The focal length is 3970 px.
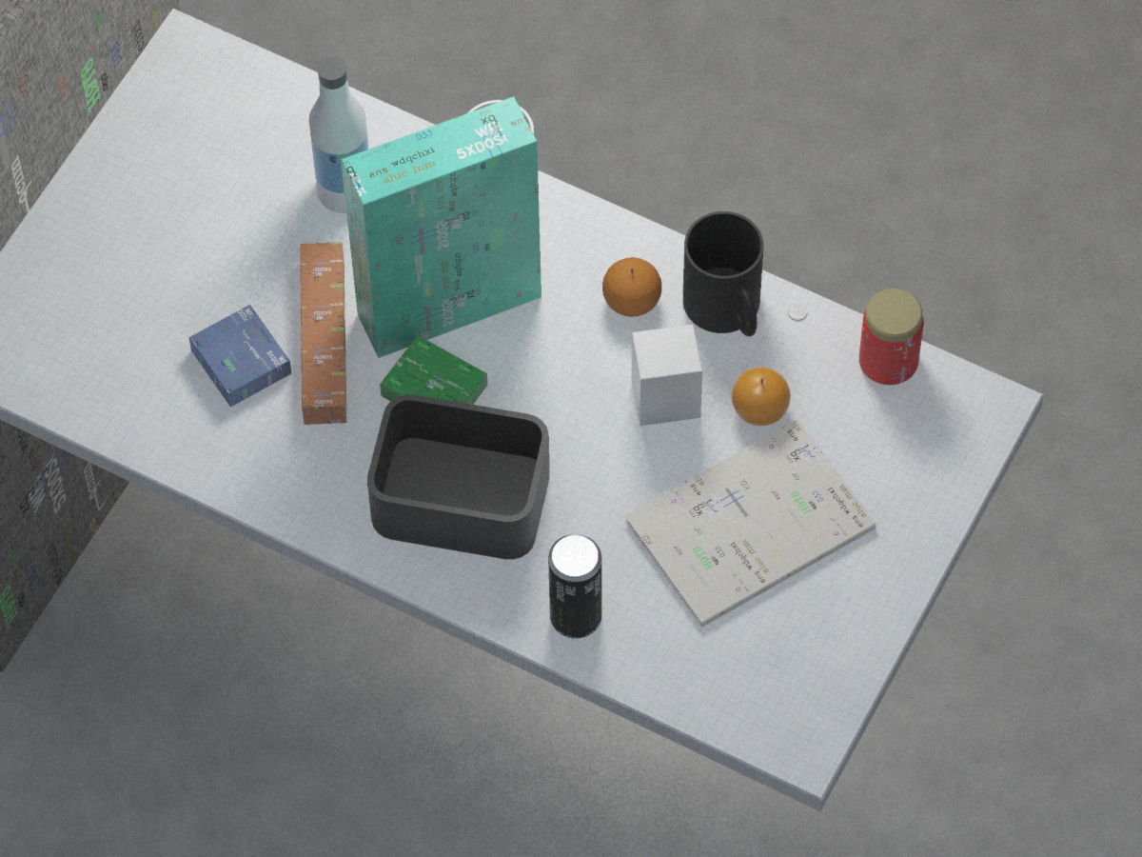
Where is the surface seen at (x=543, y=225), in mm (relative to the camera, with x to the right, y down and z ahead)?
(-29, -218, 4263)

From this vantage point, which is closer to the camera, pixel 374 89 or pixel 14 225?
pixel 14 225

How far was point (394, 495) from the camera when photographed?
161.36 inches

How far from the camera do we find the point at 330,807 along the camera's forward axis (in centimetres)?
470.6

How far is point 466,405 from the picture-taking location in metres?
4.060

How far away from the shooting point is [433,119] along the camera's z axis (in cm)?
518.7

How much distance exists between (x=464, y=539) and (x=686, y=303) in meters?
0.366

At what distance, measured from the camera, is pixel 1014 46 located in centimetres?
523.6

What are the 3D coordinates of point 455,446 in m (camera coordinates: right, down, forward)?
(-0.120, 0.018, 4.127)

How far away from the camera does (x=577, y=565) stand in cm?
390.9

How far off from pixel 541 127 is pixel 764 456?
1.175m

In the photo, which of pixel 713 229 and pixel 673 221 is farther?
pixel 673 221

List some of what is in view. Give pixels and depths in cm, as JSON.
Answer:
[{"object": "can", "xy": [575, 586], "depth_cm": 391.4}]

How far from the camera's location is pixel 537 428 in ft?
13.308

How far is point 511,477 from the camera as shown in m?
4.108

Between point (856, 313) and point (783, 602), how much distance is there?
1.159ft

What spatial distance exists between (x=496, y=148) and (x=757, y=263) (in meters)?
0.327

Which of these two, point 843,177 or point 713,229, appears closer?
point 713,229
